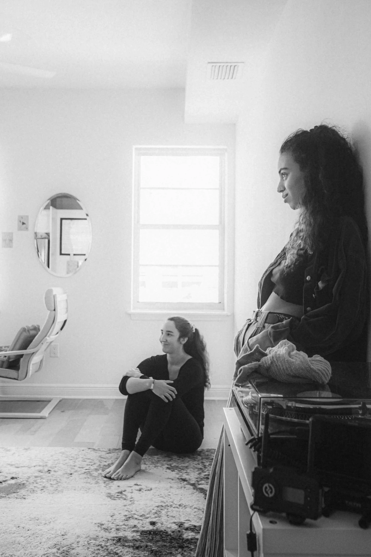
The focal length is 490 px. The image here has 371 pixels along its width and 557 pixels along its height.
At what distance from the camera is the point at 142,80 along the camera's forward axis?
4.43 metres

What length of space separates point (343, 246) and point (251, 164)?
2389 millimetres

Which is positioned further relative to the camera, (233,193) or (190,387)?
(233,193)

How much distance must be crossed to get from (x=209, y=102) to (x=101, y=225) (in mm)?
1513

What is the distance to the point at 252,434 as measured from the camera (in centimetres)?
102

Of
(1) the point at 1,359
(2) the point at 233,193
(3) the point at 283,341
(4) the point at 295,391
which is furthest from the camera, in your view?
(2) the point at 233,193

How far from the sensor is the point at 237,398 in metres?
1.23

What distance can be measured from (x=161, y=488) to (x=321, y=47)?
7.10 feet

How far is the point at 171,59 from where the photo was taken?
3988 millimetres

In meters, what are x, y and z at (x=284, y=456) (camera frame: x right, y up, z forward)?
(0.17, -0.31, 0.85)

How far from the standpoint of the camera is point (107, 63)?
13.3 ft

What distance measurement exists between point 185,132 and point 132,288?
5.27ft

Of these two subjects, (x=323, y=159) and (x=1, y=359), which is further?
(x=1, y=359)

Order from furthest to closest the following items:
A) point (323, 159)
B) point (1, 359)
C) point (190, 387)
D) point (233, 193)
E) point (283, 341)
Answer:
point (233, 193), point (1, 359), point (190, 387), point (323, 159), point (283, 341)

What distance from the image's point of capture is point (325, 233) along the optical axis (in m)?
1.58

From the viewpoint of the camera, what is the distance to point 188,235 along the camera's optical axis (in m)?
4.81

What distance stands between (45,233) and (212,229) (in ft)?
5.32

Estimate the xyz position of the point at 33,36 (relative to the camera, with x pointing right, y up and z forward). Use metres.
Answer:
(-1.14, 1.82, 3.57)

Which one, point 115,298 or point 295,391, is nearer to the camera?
point 295,391

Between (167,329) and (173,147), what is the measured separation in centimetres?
226

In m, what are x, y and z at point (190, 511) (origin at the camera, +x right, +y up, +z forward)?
(0.02, -1.03, 2.20)

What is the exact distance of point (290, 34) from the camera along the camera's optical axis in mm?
2547

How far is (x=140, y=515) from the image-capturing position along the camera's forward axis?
217 centimetres
